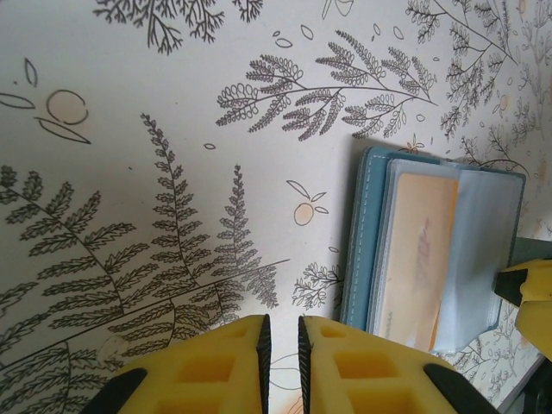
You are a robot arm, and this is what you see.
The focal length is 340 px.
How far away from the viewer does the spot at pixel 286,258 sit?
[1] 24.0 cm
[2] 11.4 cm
[2] 11.4 cm
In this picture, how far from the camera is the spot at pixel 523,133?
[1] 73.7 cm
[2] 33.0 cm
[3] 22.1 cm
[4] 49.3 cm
[3] 22.1 cm
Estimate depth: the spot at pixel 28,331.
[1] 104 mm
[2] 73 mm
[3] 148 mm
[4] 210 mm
[2] 73 mm
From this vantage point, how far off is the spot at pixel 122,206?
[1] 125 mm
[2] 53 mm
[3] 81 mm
[3] 81 mm
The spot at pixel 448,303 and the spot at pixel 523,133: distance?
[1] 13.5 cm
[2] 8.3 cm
[1] 13.5 cm
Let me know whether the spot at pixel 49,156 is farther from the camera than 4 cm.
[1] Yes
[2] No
[1] Yes
